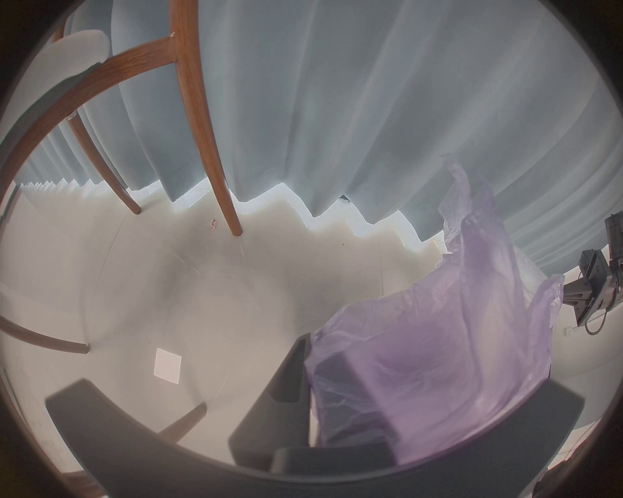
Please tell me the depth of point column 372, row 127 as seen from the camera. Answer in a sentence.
From the lens, point column 372, row 127 is about 25.2 centimeters away.
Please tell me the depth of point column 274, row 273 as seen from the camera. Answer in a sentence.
From the lens, point column 274, row 273 is about 39.2 centimeters away.
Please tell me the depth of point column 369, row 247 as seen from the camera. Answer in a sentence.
From the lens, point column 369, row 247 is about 48.3 centimeters away.
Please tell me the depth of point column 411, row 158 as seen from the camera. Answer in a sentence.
From the lens, point column 411, row 158 is about 26.9 centimeters away.
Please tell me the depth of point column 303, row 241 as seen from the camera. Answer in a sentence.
From the lens, point column 303, row 241 is about 44.4 centimeters away.
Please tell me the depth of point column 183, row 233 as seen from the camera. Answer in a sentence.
From the lens, point column 183, row 233 is about 37.8 centimeters away.
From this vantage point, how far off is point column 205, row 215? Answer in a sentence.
The depth of point column 205, row 215 is 41.1 centimeters.
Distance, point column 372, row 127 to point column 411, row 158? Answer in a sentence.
Taking depth into account, point column 372, row 127 and point column 411, row 158 are 9.5 centimeters apart.
